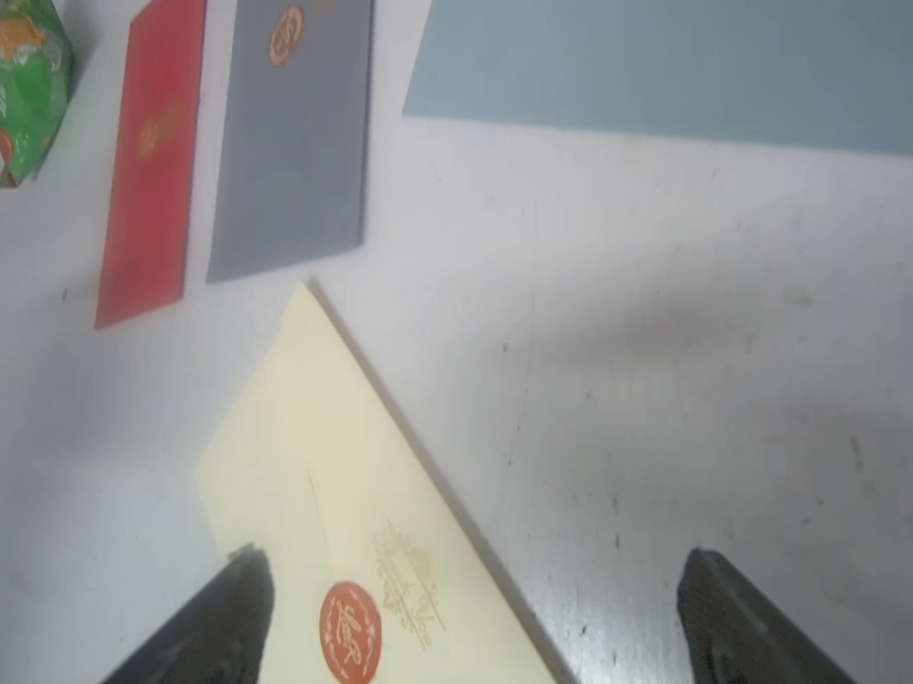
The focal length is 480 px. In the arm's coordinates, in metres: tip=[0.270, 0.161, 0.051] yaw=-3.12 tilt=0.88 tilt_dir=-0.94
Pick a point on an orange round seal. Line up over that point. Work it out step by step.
Orange round seal: pixel (350, 634)
Going straight down, the gripper lands at: (537, 531)
Error right in the image ≈ -0.068 m
Error up in the image ≈ -0.039 m
Image right, in the arm's axes = (cos(yaw), sin(yaw)) = (cos(-3.12), sin(-3.12)) = (-1.000, -0.022)
Image up, in the arm's axes = (-sin(yaw), cos(yaw)) = (0.022, -1.000)
Move = error right · image right + error up · image up = -0.068 · (-1.000, -0.022) + (-0.039) · (0.022, -1.000) = (0.067, 0.040) m
New position = tip + move = (0.270, 0.161) + (0.067, 0.040) = (0.337, 0.201) m
Distance to move = √(0.067² + 0.040²) = 0.078 m
Lined up already (within 0.02 m)? 0.078 ≥ 0.02, so no
